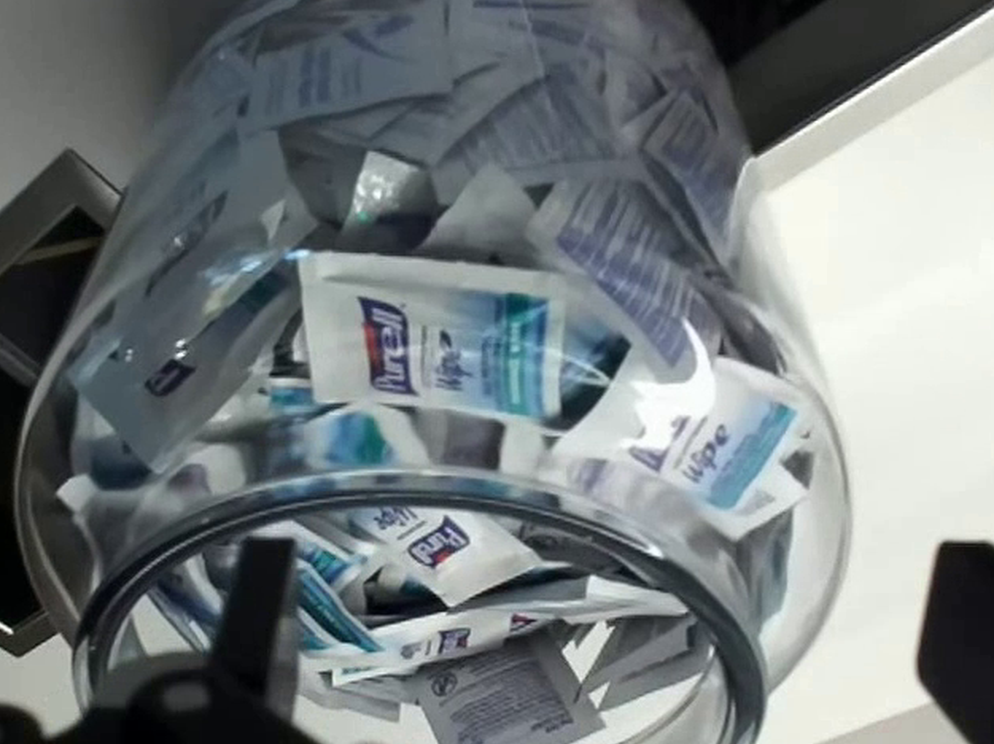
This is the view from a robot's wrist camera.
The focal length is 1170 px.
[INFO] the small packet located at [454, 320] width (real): 3.2 cm
